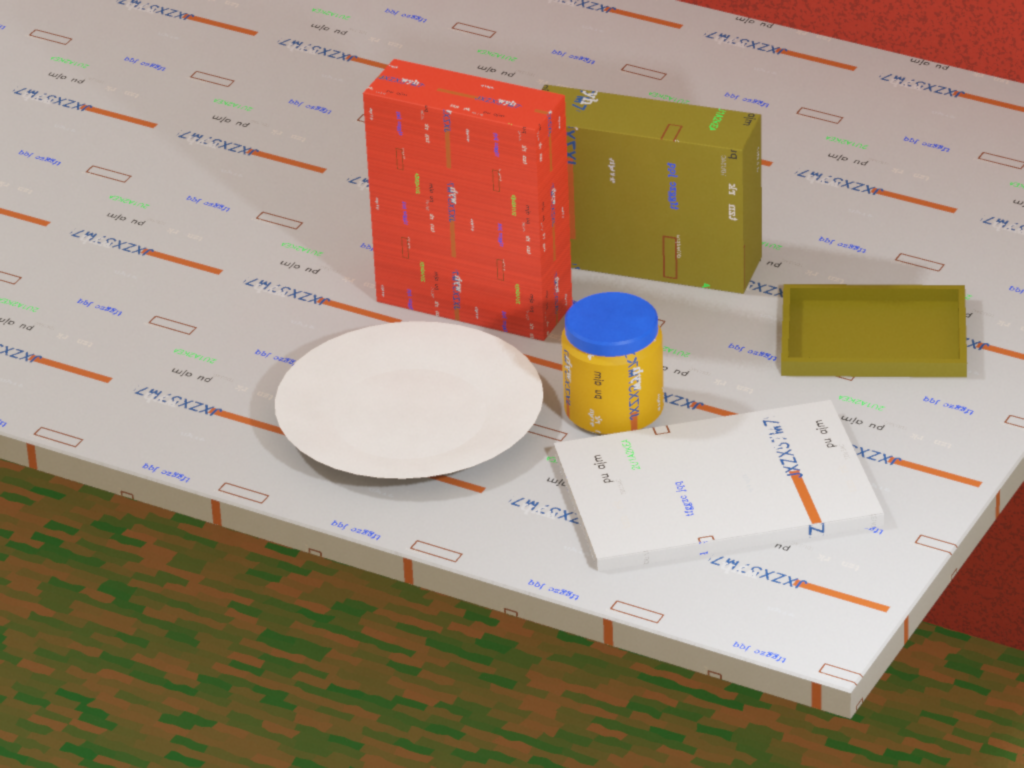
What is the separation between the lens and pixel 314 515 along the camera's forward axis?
3.710 meters

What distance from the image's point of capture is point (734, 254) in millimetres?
3927

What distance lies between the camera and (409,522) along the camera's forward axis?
3697 mm

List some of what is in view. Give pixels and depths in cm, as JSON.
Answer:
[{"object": "tray", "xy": [874, 330], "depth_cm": 389.1}]

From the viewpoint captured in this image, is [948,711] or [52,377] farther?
[948,711]

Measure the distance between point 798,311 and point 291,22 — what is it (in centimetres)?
70.2

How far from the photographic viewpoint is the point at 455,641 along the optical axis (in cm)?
465.0

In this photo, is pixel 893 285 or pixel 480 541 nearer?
pixel 480 541

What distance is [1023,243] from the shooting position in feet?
13.117

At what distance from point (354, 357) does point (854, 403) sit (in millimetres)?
434

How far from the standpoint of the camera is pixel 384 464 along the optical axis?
3747mm

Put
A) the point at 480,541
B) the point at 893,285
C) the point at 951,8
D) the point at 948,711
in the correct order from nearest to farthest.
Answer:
the point at 480,541 → the point at 893,285 → the point at 951,8 → the point at 948,711

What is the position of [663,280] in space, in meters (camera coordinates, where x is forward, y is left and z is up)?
(3.968, -0.134, 0.092)

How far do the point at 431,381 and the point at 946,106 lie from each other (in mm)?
637

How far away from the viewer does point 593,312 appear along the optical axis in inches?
148.22

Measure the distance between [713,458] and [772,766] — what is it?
80.8 cm

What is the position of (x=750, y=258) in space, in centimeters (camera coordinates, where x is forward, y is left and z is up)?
(395.3, -21.0, 11.1)

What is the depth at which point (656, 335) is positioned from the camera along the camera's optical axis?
375.6cm
